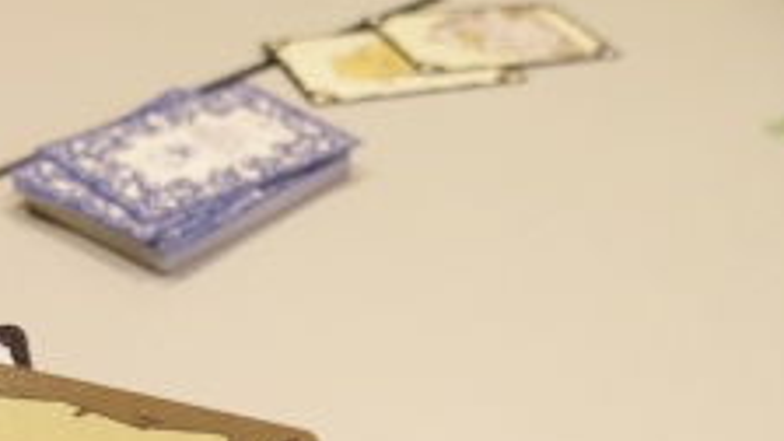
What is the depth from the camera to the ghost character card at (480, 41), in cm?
52.2
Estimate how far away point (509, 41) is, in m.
0.522
